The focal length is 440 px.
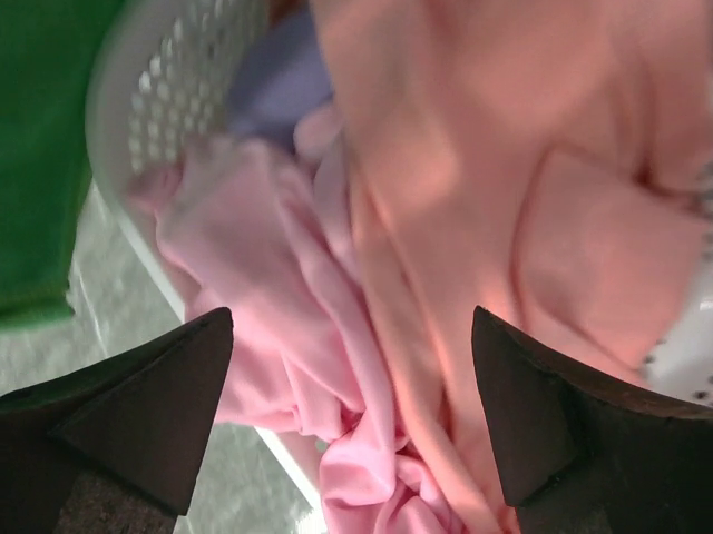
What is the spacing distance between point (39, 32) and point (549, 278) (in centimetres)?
26.6

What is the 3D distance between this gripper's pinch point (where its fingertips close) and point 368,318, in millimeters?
37

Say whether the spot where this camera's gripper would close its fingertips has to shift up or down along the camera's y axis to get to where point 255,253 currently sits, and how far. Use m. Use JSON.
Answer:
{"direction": "up", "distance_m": 0.024}

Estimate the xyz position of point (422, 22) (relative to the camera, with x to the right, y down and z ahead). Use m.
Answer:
(0.023, -0.097, 0.173)

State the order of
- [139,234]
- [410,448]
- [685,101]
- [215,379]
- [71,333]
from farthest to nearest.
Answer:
[71,333] > [139,234] > [410,448] > [685,101] > [215,379]

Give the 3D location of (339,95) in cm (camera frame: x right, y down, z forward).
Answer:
(-1.1, -7.4, 18.9)

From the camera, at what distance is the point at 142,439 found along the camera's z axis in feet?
0.298

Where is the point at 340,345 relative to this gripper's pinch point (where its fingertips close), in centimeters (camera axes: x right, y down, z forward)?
(-0.5, 1.5, 3.4)

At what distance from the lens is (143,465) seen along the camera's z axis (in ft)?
0.299

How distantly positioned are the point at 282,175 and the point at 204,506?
0.905 feet

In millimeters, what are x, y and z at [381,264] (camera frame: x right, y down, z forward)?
(7, 0, 191)

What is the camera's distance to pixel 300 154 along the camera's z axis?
21.6 centimetres

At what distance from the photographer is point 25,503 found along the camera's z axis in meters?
0.063

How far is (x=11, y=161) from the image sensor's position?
0.688 feet

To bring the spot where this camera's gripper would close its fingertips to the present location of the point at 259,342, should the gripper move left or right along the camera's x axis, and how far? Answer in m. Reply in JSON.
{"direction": "left", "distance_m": 0.042}

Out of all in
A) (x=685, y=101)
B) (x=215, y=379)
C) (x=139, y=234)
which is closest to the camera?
(x=215, y=379)

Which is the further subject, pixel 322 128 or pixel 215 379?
pixel 322 128

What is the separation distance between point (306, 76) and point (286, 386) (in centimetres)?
15.0

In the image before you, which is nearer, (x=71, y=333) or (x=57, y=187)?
(x=57, y=187)

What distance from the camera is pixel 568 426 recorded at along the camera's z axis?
77 millimetres

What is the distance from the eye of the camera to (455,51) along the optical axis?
0.174 metres

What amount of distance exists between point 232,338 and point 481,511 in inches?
5.47

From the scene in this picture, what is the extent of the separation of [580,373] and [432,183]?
0.113 m

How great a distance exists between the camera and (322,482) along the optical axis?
0.206m

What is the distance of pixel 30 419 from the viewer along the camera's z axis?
2.41 inches

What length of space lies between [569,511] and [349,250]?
0.430ft

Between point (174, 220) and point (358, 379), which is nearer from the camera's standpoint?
point (358, 379)
